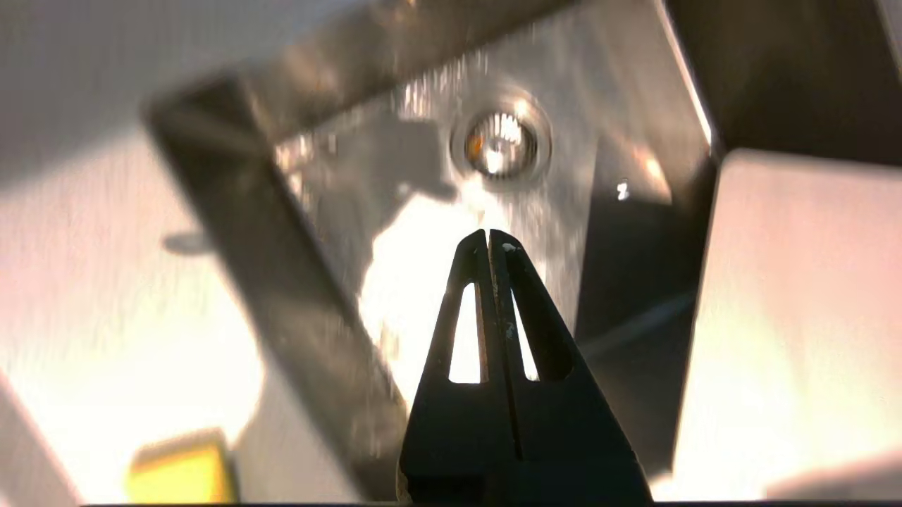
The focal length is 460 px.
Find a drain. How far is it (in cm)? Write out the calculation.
Position in the image: (502, 136)
Endpoints: (450, 149), (549, 132)
Span in pixels = sqrt((549 - 450)^2 + (149 - 132)^2) = 100 px
Actual span ≈ 11.3 cm
Distance = focal length * actual span / span in pixels = 460 * 11.3 / 100 = 52.0 cm
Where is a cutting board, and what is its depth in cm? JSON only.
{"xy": [795, 316], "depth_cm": 33.9}
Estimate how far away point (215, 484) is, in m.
0.285
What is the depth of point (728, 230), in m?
0.326
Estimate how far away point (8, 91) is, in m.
0.268
